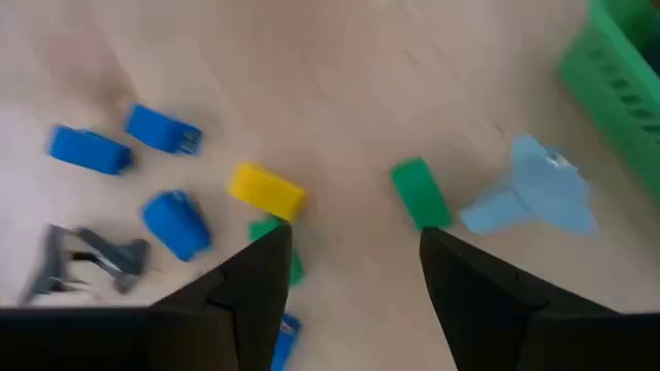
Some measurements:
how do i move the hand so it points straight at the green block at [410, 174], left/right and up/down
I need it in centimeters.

Right 2.8 cm, then up 0.5 cm

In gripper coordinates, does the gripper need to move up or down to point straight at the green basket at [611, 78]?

Up

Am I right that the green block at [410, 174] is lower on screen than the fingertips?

No

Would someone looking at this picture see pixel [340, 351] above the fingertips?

No

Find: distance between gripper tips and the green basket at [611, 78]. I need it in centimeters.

11.7 cm

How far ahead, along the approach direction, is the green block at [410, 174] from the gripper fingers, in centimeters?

5.4 cm

